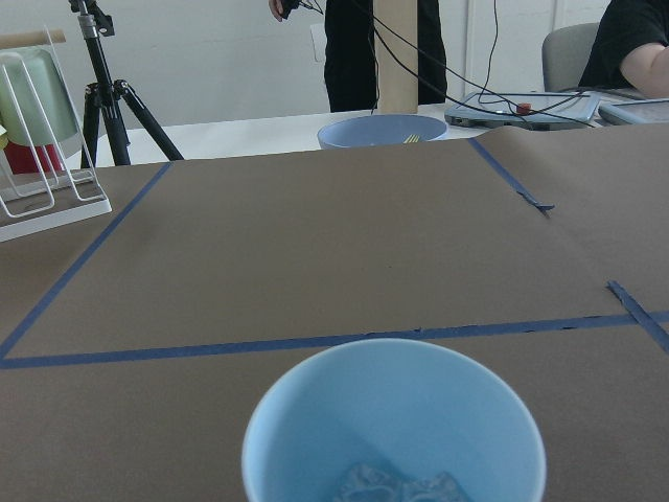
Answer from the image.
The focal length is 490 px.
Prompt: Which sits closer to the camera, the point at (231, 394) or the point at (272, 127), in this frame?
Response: point at (231, 394)

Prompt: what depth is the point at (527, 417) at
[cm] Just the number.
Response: 15.5

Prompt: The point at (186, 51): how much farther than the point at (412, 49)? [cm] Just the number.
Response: 113.0

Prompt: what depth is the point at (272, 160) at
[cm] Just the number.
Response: 62.3

